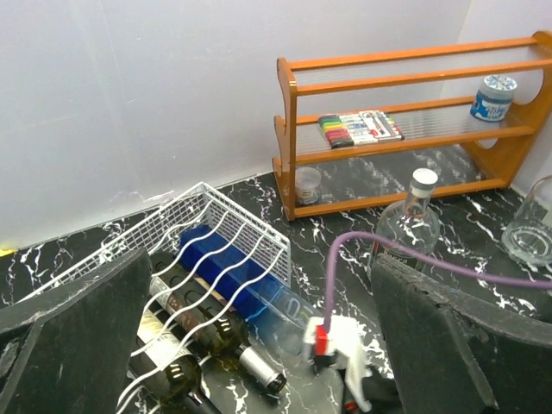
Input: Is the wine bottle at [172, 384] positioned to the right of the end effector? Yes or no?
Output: no
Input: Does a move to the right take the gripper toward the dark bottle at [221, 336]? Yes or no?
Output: no
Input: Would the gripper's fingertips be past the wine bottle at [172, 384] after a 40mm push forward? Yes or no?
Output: no
